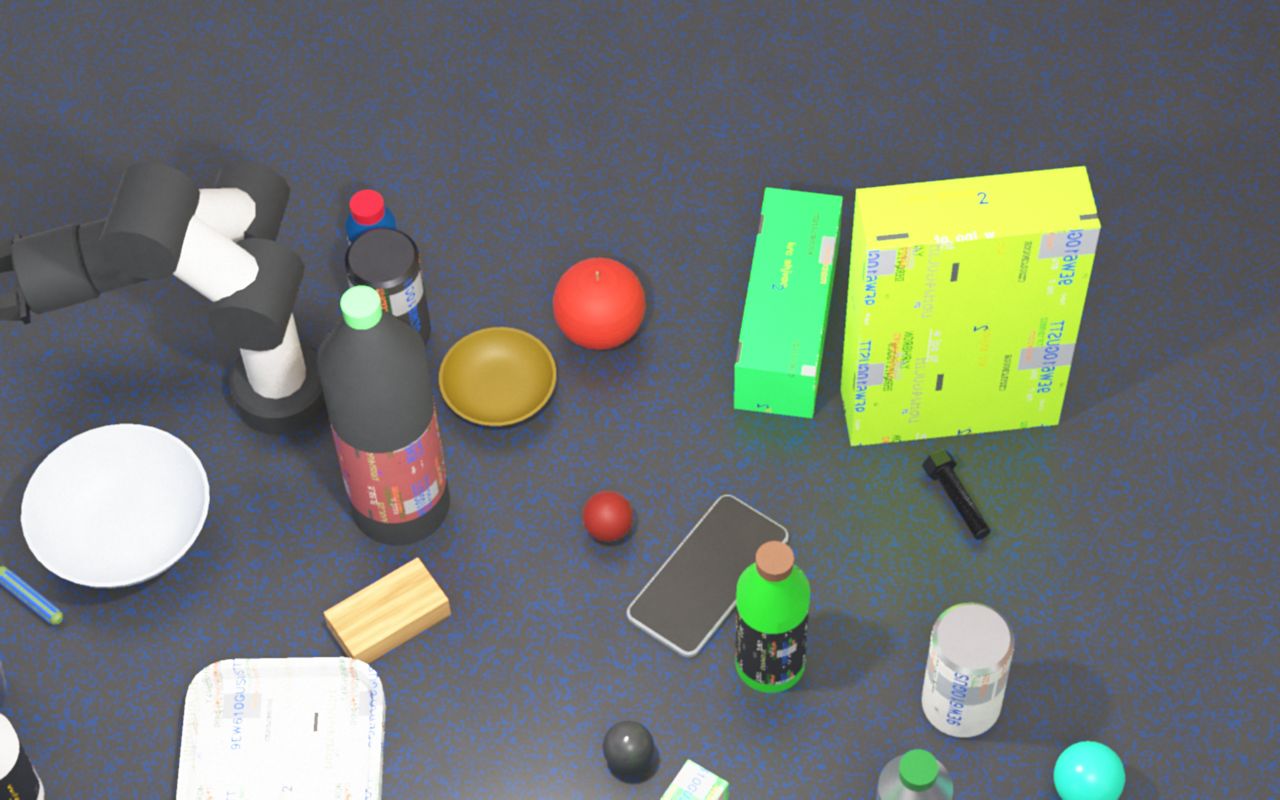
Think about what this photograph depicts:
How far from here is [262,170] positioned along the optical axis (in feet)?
7.479

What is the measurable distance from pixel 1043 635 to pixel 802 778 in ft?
0.809

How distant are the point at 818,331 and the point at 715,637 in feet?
0.957

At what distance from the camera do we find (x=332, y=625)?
218.6 cm

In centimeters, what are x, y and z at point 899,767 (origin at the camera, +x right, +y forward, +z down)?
(20.1, 199.7, 28.5)

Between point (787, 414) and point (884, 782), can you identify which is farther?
point (787, 414)

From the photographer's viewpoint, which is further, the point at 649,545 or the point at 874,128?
the point at 874,128

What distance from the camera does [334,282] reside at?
2409mm

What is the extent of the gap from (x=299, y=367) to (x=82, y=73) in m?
0.469

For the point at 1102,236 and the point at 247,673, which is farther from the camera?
the point at 1102,236

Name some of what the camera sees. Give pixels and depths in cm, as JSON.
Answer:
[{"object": "phone", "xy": [703, 576], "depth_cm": 222.2}, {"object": "can", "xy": [967, 669], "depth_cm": 204.3}]

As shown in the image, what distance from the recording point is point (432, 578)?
2.207 meters

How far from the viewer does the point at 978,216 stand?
2.062m

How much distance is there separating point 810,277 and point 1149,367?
12.62 inches

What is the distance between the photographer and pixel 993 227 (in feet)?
6.743

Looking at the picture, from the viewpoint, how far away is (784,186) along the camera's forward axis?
2.457 meters

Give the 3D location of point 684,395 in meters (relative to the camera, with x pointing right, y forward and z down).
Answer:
(0.040, 2.332, -0.004)

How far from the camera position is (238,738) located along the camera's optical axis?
2155mm
